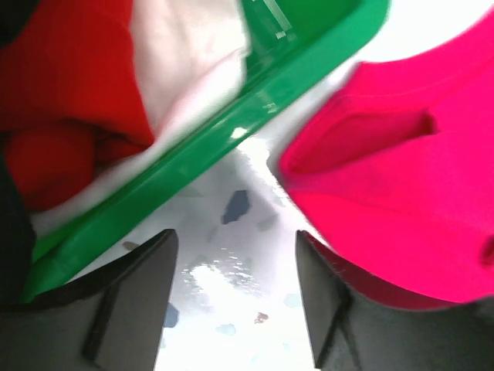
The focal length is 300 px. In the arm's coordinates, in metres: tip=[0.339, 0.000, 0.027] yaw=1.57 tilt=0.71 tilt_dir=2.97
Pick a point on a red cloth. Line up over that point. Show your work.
Red cloth: at (72, 116)
Spot straight below the gripper: (231, 226)
Error right in the picture: about -0.050 m
Error up in the picture: about 0.053 m
Picture right, in the arm's axes = (cos(yaw), sin(yaw)) = (cos(1.57), sin(1.57)) = (0.001, 1.000)
Picture up, in the arm's axes = (-sin(yaw), cos(yaw)) = (-1.000, 0.001)
Move = error right * picture right + error up * picture up = -0.050 * (0.001, 1.000) + 0.053 * (-1.000, 0.001) = (-0.053, -0.050) m
New position = tip + move = (0.339, 0.000) + (-0.053, -0.050) = (0.286, -0.050) m
Distance to move = sqrt((-0.053)^2 + (-0.050)^2) = 0.073 m
Lined up already (within 0.02 m)? 0.073 >= 0.02, so no
